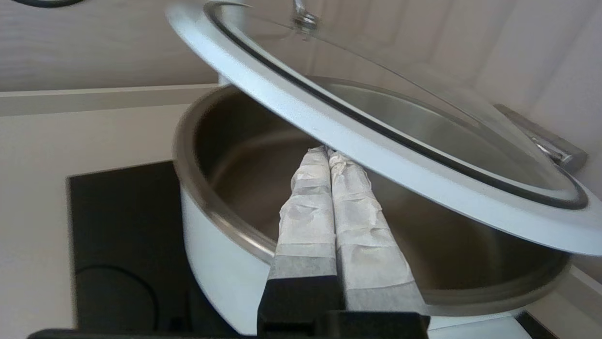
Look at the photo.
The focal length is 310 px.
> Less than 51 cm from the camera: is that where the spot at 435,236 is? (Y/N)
Y.
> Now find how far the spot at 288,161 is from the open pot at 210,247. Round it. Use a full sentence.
A string stretched from the open pot at 210,247 to the spot at 288,161 would measure 22 cm.
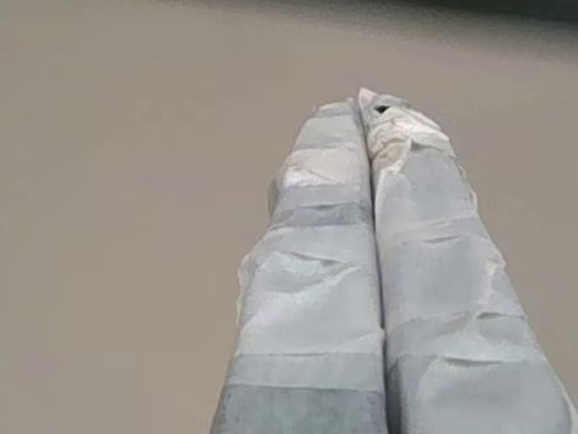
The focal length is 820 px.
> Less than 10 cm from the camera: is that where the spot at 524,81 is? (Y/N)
N.
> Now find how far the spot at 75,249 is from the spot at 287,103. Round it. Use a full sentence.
A string stretched from the spot at 287,103 to the spot at 75,249 would measure 10 cm.
